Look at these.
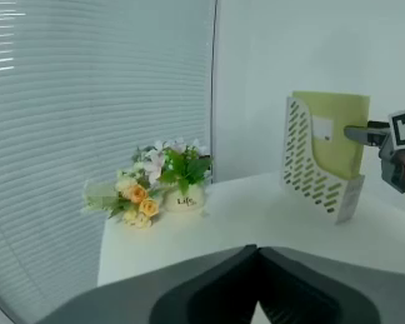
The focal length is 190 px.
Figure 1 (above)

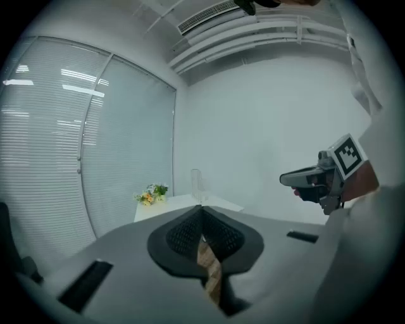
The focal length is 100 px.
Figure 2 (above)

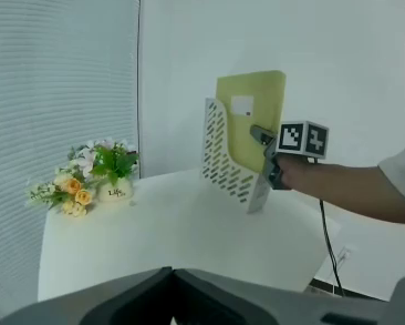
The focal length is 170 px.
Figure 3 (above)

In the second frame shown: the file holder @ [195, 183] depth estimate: 95.0 cm
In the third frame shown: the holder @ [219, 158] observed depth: 57.9 cm
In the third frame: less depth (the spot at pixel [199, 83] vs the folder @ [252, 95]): the folder @ [252, 95]
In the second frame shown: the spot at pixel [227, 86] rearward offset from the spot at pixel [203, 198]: 48.3 cm
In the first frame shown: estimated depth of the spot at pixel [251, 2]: 89.8 cm
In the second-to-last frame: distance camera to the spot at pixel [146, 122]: 103.7 cm
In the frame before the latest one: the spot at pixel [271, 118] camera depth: 96.2 cm
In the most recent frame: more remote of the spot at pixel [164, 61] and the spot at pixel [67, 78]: the spot at pixel [164, 61]
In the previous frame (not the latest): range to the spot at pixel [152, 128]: 112.7 cm
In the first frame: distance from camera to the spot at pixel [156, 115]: 78.3 cm
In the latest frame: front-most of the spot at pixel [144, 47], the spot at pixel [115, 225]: the spot at pixel [115, 225]
